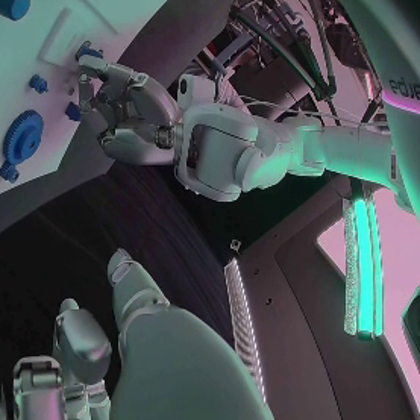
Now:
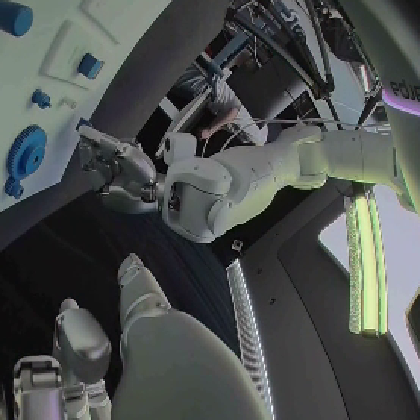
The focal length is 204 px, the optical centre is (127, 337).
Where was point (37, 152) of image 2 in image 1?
[33, 137]
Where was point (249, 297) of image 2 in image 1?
[246, 298]
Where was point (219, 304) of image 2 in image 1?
[216, 303]
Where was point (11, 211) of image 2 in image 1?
[6, 196]
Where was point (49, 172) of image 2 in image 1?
[45, 158]
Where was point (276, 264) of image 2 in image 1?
[274, 265]
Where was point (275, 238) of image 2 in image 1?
[273, 240]
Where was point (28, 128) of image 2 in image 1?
[24, 112]
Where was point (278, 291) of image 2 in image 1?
[274, 292]
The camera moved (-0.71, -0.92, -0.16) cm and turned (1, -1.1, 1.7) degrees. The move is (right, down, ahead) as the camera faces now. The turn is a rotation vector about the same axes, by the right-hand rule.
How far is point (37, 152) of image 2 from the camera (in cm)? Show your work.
Match in image 1: (33, 137)
Lens distortion: too large to triangulate
Estimated depth ≈ 19.4 cm
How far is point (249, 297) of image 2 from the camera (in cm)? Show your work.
Match in image 1: (246, 298)
Lens distortion: too large to triangulate
Estimated depth ≈ 219.1 cm
